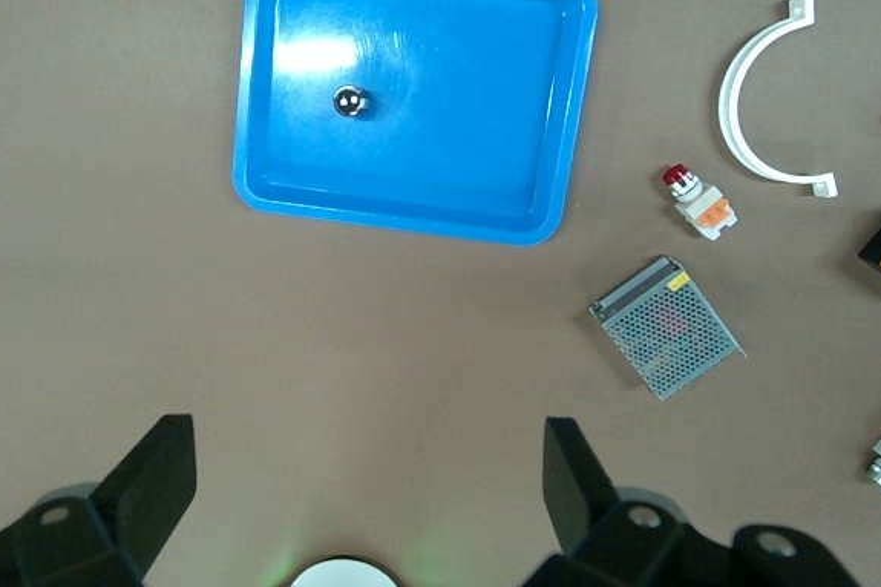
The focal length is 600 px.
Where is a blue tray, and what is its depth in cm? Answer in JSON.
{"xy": [465, 54], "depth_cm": 59.6}
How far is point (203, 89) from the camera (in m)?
0.610
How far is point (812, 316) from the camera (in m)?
0.641
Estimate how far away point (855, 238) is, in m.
0.624
